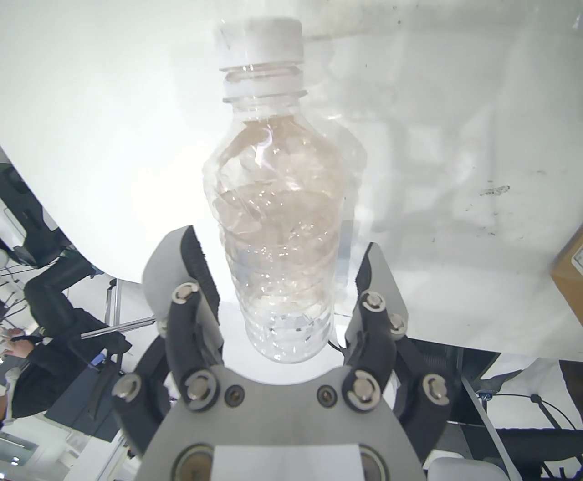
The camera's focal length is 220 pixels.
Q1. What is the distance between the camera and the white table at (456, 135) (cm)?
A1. 9.5

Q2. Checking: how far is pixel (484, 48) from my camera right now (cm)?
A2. 7.3

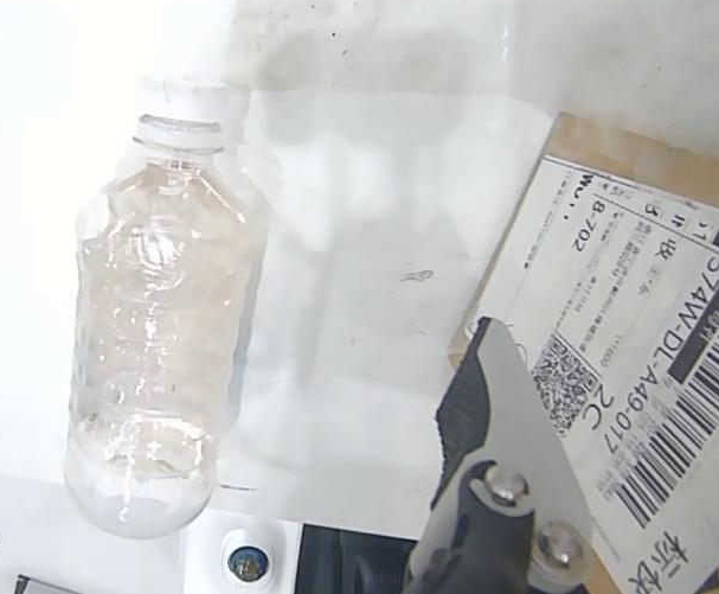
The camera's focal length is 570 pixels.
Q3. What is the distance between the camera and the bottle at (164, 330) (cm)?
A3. 18.9

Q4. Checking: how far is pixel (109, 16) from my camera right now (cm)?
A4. 19.1

